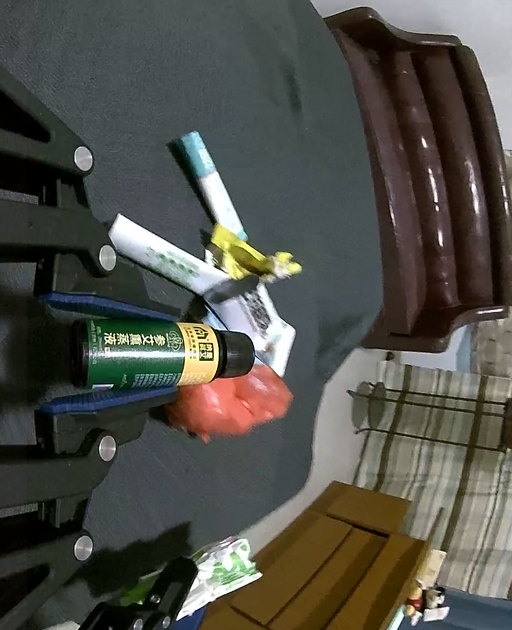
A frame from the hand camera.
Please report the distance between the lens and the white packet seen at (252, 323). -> The camera is 211 mm from the white packet seen at (252, 323).
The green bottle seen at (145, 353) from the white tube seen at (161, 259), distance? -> roughly 87 mm
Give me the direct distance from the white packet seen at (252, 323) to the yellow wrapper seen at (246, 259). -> Looks like 45 mm.
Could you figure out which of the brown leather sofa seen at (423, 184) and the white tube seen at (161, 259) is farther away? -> It's the brown leather sofa.
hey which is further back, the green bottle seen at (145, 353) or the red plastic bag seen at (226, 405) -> Probably the red plastic bag.
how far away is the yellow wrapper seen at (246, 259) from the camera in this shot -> About 222 mm from the camera.
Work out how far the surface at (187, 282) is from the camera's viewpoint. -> 192 mm or so.
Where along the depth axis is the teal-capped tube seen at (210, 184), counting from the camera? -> Approximately 201 mm.
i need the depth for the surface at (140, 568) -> Somewhere near 160 mm.
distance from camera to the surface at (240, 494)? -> 236 mm or so.
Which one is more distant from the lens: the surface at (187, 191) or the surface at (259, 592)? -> The more distant is the surface at (259, 592).
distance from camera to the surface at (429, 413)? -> It's 1773 mm away.
